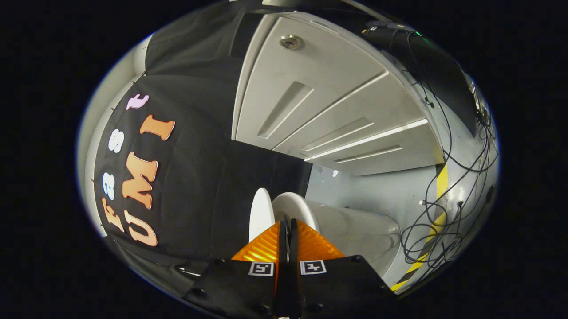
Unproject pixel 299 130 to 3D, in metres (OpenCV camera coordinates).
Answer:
(0.023, -0.082, 0.285)

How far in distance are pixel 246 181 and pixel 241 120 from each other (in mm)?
792

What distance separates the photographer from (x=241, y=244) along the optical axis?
97.7 cm

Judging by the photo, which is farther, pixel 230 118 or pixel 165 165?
pixel 230 118

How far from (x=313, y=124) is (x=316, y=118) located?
2.8 cm

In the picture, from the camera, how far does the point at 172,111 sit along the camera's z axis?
0.73m

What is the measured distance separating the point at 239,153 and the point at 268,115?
79.5 centimetres

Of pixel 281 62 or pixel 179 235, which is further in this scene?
pixel 179 235

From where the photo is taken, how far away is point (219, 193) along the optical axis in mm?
909

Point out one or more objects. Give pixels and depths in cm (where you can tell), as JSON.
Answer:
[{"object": "seat ring", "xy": [296, 209]}, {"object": "black-and-white marker tag", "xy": [261, 268], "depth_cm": 6.2}, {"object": "yellow-and-black striped tape", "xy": [439, 195]}, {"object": "toilet lid", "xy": [261, 213]}, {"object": "black cloth wall", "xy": [195, 186], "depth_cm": 82.5}, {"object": "toilet bowl", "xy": [355, 232]}]

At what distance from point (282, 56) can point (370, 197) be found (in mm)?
613

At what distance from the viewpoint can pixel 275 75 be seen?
137 mm

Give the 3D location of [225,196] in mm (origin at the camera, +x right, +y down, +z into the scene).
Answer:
(-439, 246, 928)

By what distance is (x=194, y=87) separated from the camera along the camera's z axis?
2.556ft

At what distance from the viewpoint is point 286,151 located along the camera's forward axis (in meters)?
0.46

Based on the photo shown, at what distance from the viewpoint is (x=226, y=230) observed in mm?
920

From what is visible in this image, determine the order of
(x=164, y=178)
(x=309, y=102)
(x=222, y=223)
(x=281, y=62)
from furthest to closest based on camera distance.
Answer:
(x=222, y=223) → (x=164, y=178) → (x=309, y=102) → (x=281, y=62)

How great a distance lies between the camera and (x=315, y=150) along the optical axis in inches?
15.81
